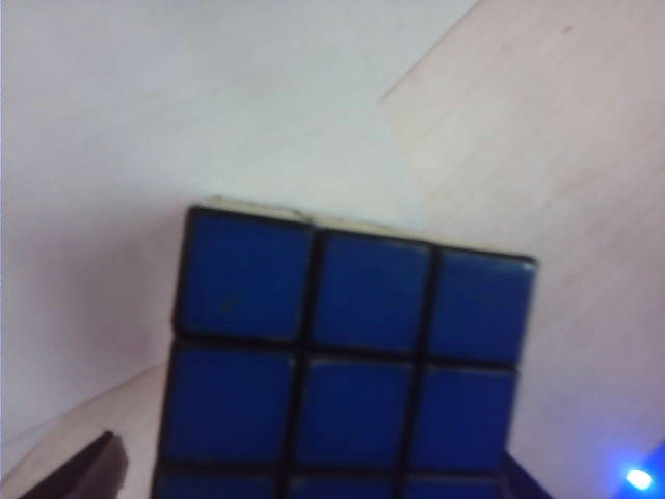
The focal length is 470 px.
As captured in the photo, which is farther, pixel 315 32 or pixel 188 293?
pixel 315 32

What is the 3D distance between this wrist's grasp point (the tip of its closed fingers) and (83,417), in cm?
6.1

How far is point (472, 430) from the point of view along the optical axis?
0.079 metres

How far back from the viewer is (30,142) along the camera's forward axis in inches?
4.30

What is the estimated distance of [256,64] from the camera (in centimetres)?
11.8

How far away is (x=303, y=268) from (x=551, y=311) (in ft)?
0.343

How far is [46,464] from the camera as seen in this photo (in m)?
0.119

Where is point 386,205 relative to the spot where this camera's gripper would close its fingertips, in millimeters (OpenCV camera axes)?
(22, -50, 34)

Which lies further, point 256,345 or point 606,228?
point 606,228

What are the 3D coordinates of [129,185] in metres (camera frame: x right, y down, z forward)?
(-0.051, -0.016, 0.115)

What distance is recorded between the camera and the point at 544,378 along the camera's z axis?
0.148 meters

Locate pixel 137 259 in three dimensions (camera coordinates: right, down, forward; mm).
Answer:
(-51, 2, 117)

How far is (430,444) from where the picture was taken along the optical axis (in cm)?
7.7

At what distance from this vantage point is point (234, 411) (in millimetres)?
70

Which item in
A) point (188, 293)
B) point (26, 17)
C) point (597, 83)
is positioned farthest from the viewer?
point (597, 83)

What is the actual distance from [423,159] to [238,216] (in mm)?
76

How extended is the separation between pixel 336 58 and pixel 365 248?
0.071m

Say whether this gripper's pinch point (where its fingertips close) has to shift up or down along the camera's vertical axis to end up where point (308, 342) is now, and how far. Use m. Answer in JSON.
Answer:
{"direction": "up", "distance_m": 0.024}

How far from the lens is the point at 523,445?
149 mm

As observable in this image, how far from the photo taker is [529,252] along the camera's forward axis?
141 mm

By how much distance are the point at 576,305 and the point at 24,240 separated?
6.01 inches

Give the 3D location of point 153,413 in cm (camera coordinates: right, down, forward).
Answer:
(-4.9, 4.2, 12.3)

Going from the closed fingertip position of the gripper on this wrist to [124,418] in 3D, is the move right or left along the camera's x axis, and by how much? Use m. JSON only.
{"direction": "left", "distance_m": 0.047}

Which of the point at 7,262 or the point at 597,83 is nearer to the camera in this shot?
the point at 7,262

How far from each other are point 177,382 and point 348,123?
81mm

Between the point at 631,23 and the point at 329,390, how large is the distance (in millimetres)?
141

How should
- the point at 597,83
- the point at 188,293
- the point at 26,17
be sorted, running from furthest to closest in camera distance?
the point at 597,83 → the point at 26,17 → the point at 188,293
